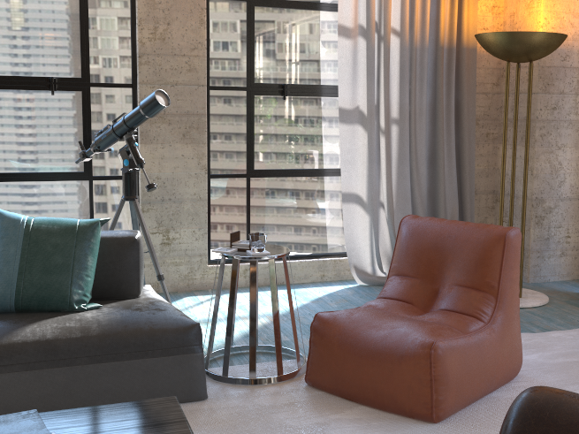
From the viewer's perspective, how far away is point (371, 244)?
5816mm

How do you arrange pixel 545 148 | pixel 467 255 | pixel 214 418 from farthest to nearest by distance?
pixel 545 148 > pixel 467 255 > pixel 214 418

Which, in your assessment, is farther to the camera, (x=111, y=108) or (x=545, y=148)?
(x=545, y=148)

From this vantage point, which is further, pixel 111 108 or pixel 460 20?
pixel 460 20

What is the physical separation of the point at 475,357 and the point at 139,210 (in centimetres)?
231

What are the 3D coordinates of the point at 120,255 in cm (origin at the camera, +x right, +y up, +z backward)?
(-82, -19, -392)

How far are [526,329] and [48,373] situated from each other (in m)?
2.78

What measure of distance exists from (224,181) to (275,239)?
589mm

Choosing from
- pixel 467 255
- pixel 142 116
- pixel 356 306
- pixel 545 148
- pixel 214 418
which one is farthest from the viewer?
pixel 545 148

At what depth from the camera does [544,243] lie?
5.91 m

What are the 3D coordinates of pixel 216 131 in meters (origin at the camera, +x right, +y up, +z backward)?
(-0.52, 0.61, -5.64)

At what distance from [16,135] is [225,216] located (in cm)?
149

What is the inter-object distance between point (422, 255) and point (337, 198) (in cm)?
210

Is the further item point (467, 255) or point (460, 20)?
point (460, 20)

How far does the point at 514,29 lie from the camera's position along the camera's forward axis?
235 inches

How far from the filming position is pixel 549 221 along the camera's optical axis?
5894 mm

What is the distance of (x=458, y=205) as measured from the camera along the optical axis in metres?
5.92

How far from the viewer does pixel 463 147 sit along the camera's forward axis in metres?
5.89

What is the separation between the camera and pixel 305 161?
5.87m

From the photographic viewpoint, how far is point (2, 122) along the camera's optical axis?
5.22 m

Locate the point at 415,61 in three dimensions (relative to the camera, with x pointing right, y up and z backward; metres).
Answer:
(0.94, 1.16, -5.76)

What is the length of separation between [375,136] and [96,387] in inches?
119

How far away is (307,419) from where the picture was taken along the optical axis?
11.0 ft
